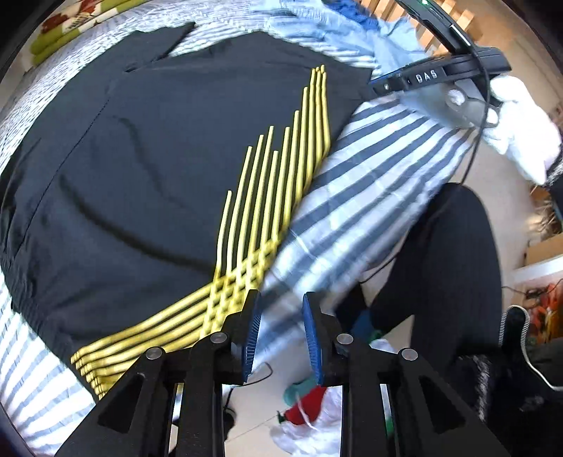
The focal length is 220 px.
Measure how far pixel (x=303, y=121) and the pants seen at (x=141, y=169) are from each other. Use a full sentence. As the crow flies, pixel (x=303, y=121) to the pants seen at (x=141, y=169) is 17.9 cm.
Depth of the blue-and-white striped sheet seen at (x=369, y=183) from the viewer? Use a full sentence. Along the camera's viewing axis, the blue-and-white striped sheet seen at (x=369, y=183) is 20.6 cm out.
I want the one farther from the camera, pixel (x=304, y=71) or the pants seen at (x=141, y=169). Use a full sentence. Between pixel (x=304, y=71) and the pants seen at (x=141, y=169), the object deeper in the scene is pixel (x=304, y=71).
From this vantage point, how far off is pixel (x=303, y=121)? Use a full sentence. Pixel (x=303, y=121) appears at a camera distance of 21.7 cm.
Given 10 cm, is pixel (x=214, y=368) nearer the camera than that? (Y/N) Y
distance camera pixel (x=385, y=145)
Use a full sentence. The z-distance from the camera to pixel (x=385, y=145) is 23.0 cm.
